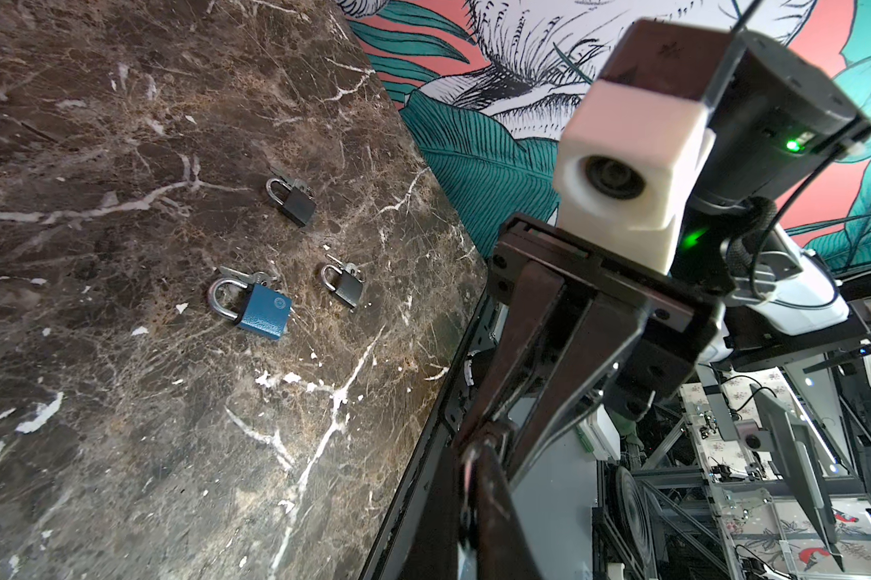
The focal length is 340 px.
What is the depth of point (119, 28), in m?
0.283
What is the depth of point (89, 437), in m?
0.200
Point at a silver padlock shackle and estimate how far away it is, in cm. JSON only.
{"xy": [219, 307], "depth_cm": 26.9}
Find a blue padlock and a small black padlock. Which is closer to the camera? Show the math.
Blue padlock: pixel (266, 313), depth ≈ 29.3 cm
Small black padlock: pixel (297, 207), depth ≈ 35.8 cm
Depths: 29.3 < 35.8
Answer: blue padlock
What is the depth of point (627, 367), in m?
0.161
